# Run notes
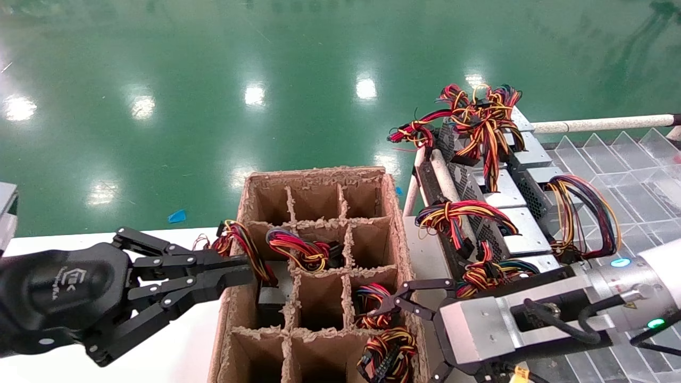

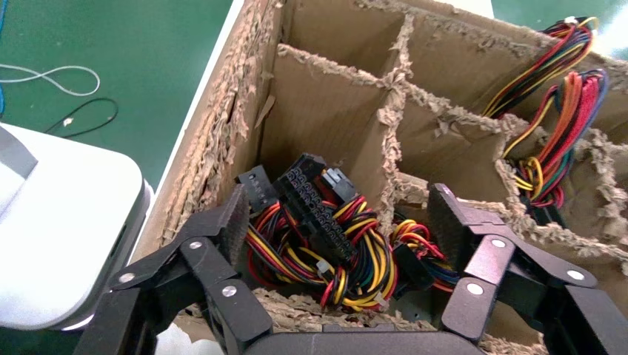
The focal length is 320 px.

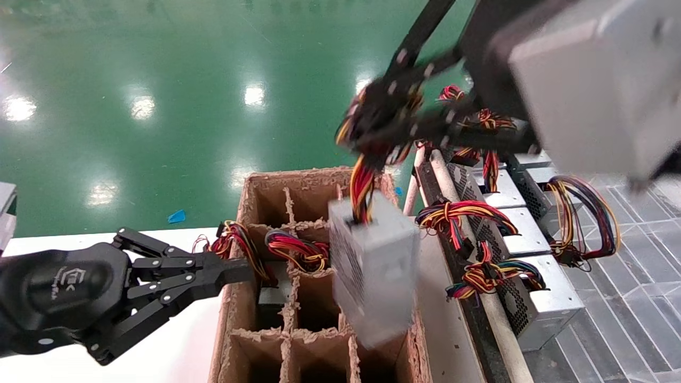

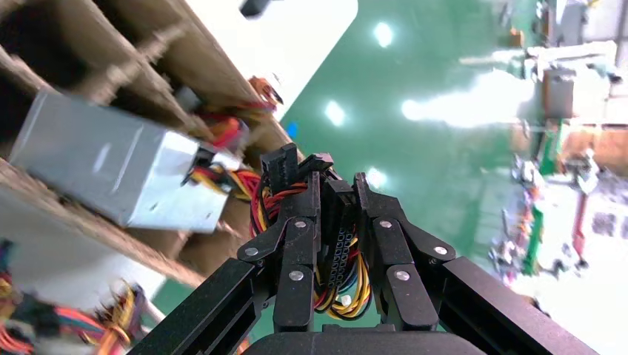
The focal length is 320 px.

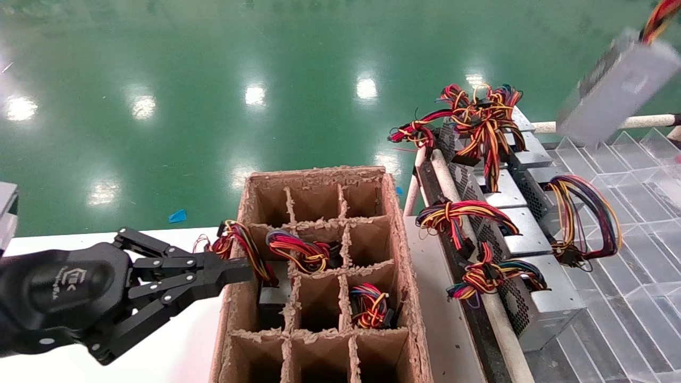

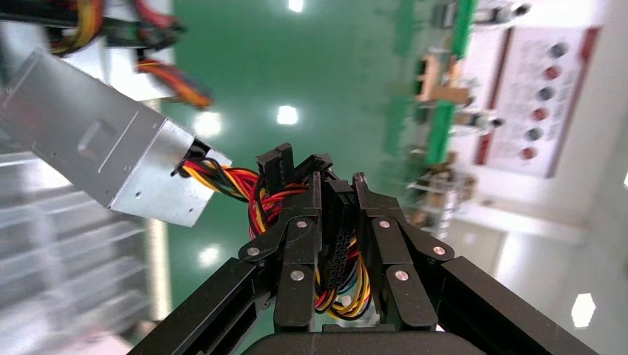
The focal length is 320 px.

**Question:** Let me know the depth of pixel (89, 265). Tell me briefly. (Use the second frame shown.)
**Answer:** Around 78.7 centimetres.

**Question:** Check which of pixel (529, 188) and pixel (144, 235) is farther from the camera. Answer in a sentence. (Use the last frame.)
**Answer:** Pixel (529, 188) is deeper.

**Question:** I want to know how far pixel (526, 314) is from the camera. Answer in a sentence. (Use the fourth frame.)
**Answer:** The camera is 7.5 centimetres from pixel (526, 314).

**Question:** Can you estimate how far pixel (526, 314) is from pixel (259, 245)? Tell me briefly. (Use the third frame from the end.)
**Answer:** roughly 7.4 centimetres

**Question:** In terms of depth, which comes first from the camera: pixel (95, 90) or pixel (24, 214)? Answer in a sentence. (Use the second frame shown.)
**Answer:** The closer one is pixel (24, 214).

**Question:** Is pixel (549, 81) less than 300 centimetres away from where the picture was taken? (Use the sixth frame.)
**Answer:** No

